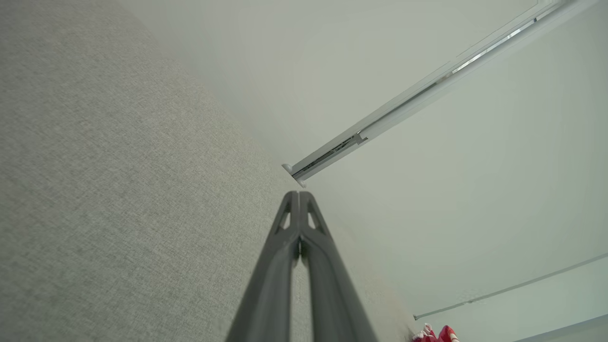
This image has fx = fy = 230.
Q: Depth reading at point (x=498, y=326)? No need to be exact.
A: 1.06 m.
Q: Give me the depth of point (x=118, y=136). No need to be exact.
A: 0.20 m.
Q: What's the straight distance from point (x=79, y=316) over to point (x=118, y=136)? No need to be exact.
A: 0.14 m.
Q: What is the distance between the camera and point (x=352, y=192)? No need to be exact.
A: 0.85 m.
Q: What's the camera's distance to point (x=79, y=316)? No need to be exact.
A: 0.12 m.
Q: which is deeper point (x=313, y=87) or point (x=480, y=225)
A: Point (x=480, y=225).
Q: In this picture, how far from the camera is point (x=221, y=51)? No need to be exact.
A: 0.63 m.
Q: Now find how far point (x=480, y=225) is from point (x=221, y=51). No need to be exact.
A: 1.09 m.
